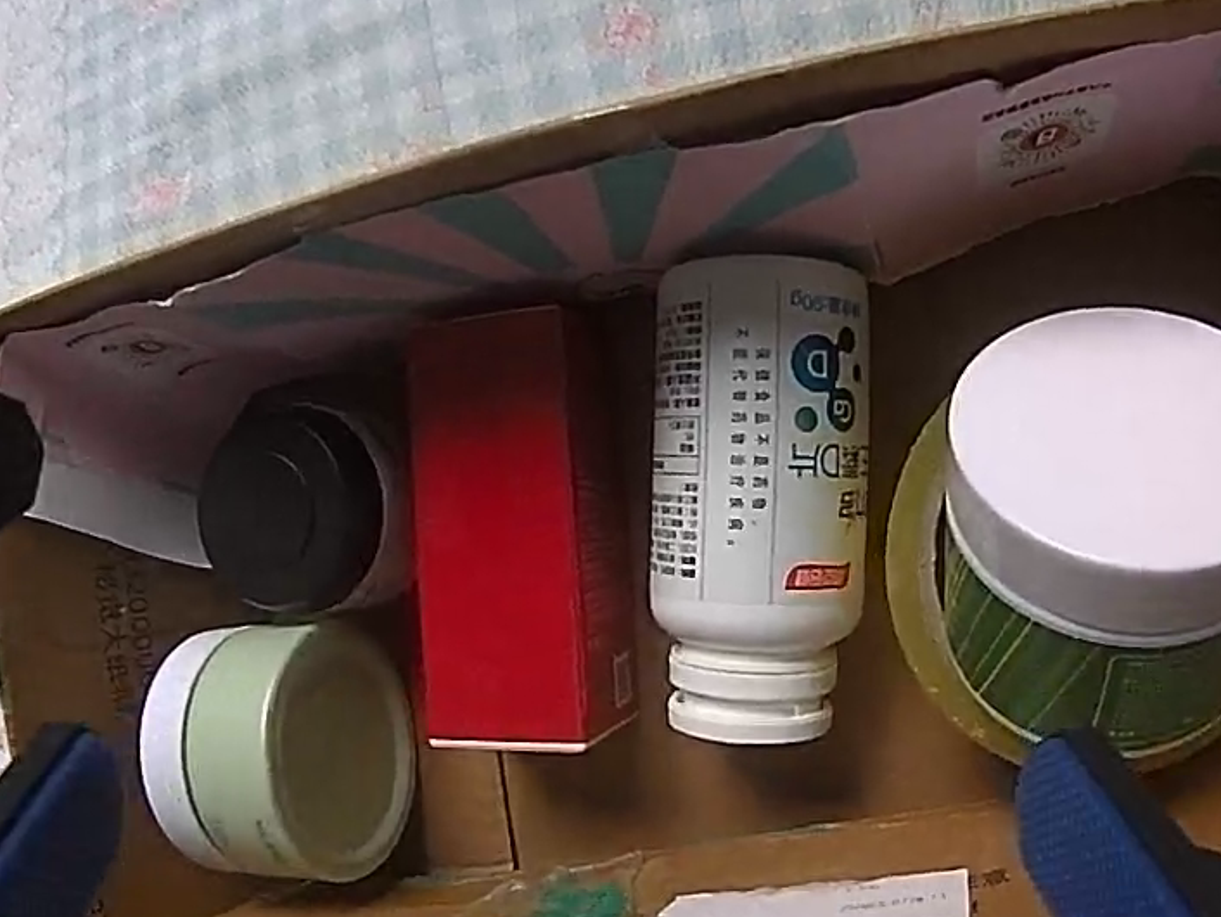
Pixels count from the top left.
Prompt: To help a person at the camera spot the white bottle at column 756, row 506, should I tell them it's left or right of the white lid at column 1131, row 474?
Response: left

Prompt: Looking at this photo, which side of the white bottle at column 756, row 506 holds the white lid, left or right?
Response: right

